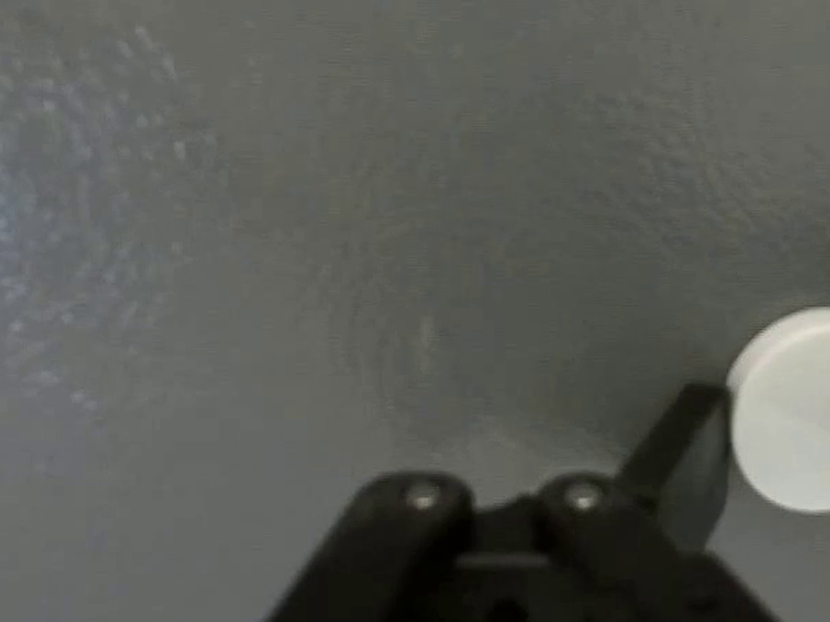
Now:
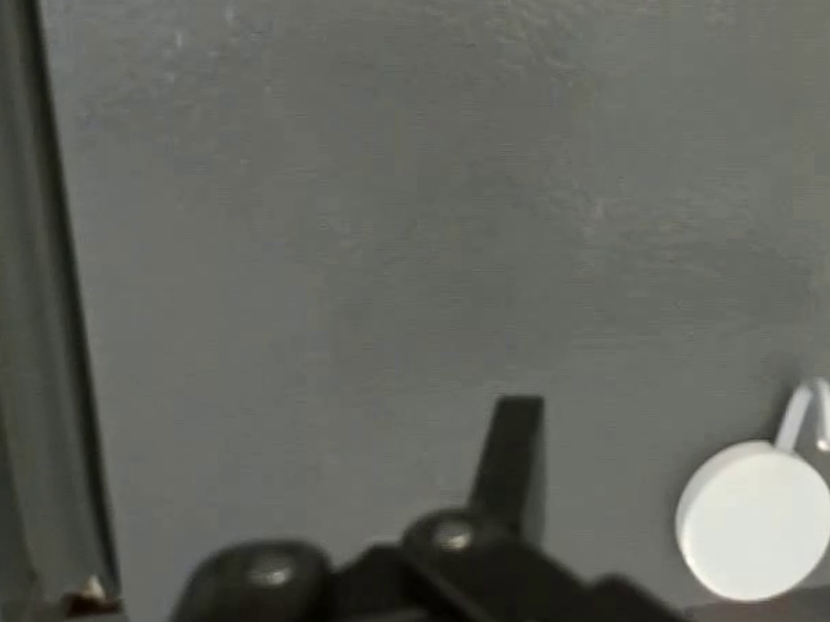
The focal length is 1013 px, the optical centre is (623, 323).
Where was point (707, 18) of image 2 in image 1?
[499, 59]
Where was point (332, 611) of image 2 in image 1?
on the gripper
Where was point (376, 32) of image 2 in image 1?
[79, 203]
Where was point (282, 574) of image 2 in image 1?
on the gripper
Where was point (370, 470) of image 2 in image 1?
out of view
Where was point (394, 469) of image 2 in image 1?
out of view
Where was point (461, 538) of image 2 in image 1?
on the gripper
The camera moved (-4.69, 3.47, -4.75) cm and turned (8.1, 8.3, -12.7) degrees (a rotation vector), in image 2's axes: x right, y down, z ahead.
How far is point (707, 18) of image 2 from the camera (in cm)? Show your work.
In image 1: (499, 59)
Lens distortion: small
Without the rotation = (499, 59) rotated by (-8.1, -8.3, 12.7) degrees = (399, 165)
Shift in x = 399 − 707 = -308 px
Pixels from centre = 399 − 623 = -224 px
Depth = (focal length × move right − pixels from centre × move ahead) ÷ shift = (1013 × (-4.69) − (-224) × (-4.75)) ÷ (-308) = (-4750.97 − 1064) ÷ (-308) = -5814.97 ÷ (-308) = 18.9 cm
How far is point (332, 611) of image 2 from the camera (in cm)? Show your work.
In image 1: it moves with the camera, so can't triangulate
Depth ≈ 10.9 cm
